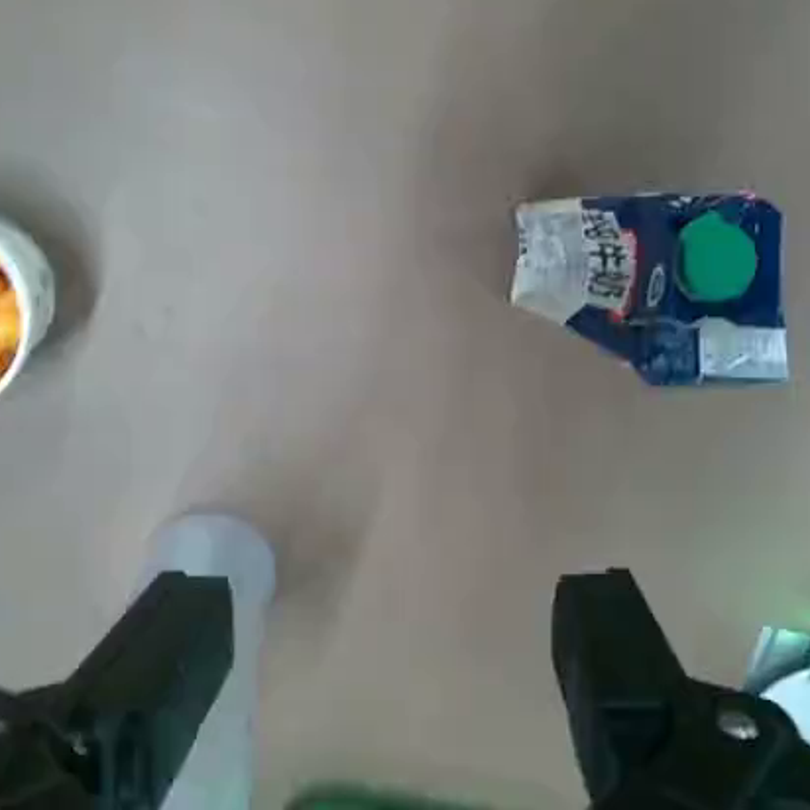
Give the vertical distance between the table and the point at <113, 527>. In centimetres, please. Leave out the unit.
0.0

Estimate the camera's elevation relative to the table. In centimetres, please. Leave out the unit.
48.0

